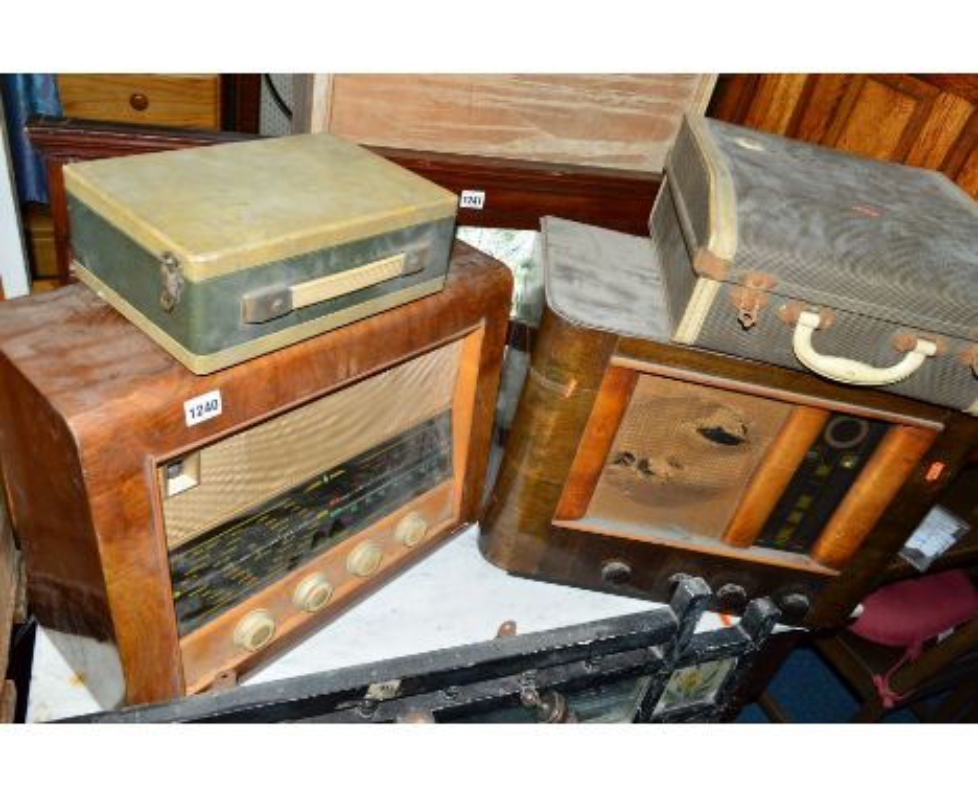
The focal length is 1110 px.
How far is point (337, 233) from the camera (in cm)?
95.6
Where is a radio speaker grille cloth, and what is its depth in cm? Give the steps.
Position in the image: (310, 440)
Edge pixels: (164, 517), (458, 360)
Span in pixels = √((458 − 164)² + (517 − 360)²) = 333 px
Real span ≈ 32.3 cm
Depth = focal length × real span ÷ span in pixels = 1110 × 32.3 ÷ 333 = 107.7 cm
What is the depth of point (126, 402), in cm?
90.1
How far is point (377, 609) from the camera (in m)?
1.26
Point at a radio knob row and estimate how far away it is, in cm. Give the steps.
Position in the image: (322, 588)
Edge pixels: (235, 645), (425, 521)
Span in pixels = √((425 − 235)² + (645 − 521)²) = 227 px
Real span ≈ 23.6 cm
Depth = focal length × real span ÷ span in pixels = 1110 × 23.6 ÷ 227 = 115.4 cm
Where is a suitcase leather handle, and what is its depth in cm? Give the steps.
Position in the image: (327, 287)
Edge pixels: (241, 312), (425, 258)
Span in pixels = √((425 − 241)² + (312 − 258)²) = 192 px
Real span ≈ 16.4 cm
Depth = focal length × real span ÷ span in pixels = 1110 × 16.4 ÷ 192 = 94.8 cm
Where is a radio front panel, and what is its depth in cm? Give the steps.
Position in the image: (734, 475)
Edge pixels: (571, 463), (897, 488)
Span in pixels = √((897 − 571)² + (488 − 463)²) = 327 px
Real span ≈ 36.6 cm
Depth = focal length × real span ÷ span in pixels = 1110 × 36.6 ÷ 327 = 124.2 cm
